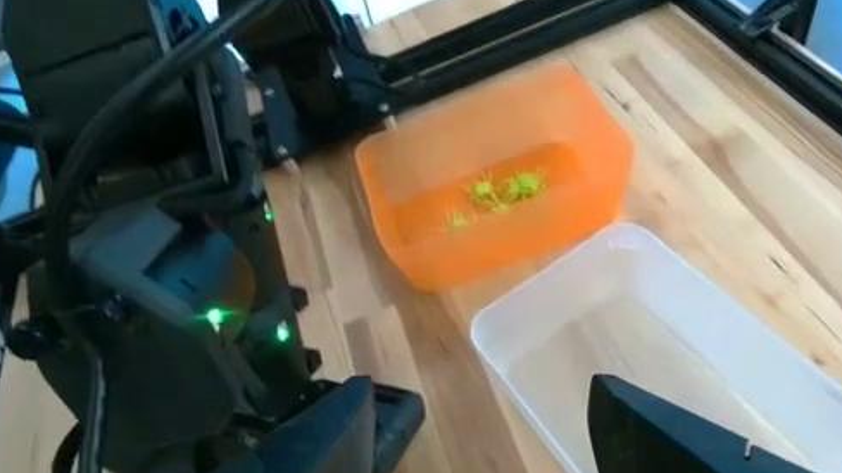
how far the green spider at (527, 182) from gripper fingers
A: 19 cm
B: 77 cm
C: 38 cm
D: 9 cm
C
